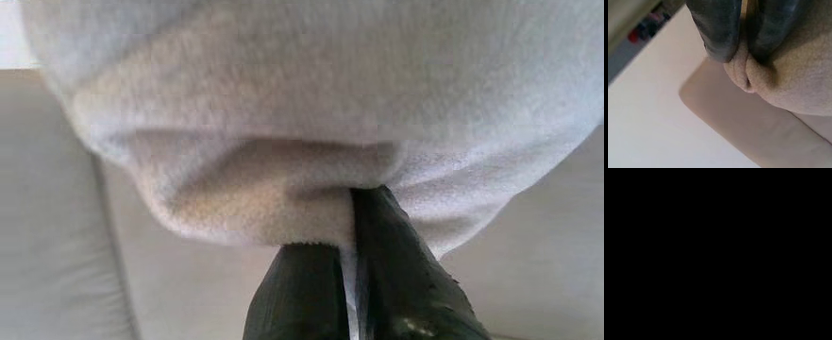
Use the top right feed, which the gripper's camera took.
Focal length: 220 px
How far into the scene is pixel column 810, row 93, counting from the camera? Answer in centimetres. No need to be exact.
Depth: 8 centimetres.
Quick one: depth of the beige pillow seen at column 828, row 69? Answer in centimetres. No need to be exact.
Close to 8 centimetres.
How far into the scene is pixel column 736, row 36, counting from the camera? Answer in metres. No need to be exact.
It's about 0.07 metres away.
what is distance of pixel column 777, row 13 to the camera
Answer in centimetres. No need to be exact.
It's roughly 6 centimetres from the lens.
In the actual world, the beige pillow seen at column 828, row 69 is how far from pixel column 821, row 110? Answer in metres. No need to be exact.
Close to 0.02 metres.
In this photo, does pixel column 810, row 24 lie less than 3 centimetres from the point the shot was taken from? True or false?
false
